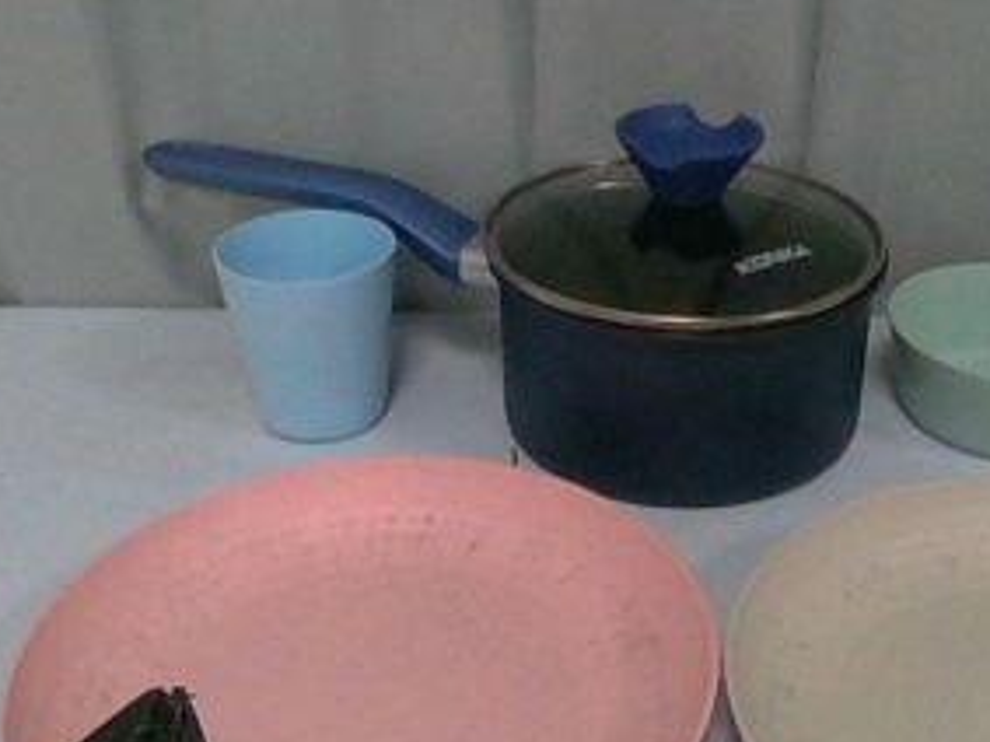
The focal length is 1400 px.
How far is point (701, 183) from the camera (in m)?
0.563
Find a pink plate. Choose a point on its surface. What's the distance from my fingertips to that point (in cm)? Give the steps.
Where the fingertips would meet: at (737, 702), depth ≈ 10.2 cm
Pink plate: at (362, 687), depth ≈ 47.6 cm
Forward = object depth - fingertip depth = 47.6 - 10.2 = 37.4 cm
Right of the fingertips ≈ -9.5 cm
Down from the fingertips ≈ 7.4 cm
Straight-line distance = √(forward² + right² + down²) = √(37.4² + (-9.5)² + 7.4²) = 39.3 cm
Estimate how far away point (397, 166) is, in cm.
65.7
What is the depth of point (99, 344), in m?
0.683
